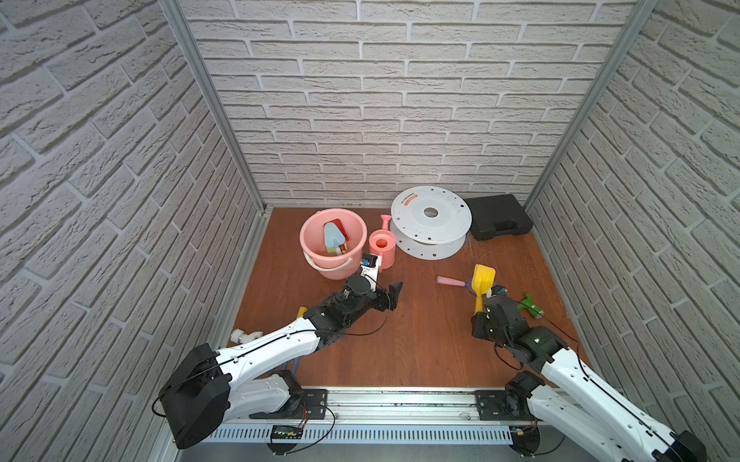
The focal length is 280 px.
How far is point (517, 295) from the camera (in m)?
0.966
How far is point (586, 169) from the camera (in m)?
0.919
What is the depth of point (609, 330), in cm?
82.0
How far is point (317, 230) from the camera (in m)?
0.962
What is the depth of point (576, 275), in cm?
95.7
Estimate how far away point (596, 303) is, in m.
0.870
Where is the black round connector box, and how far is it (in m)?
(528, 437), 0.740 m
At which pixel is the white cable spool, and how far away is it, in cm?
(428, 223), 104.2 cm
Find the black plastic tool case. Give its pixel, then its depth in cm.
(495, 215), 111.0 cm
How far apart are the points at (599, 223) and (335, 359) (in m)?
0.906
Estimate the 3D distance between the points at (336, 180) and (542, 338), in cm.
90.3
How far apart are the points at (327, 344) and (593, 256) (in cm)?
85.5
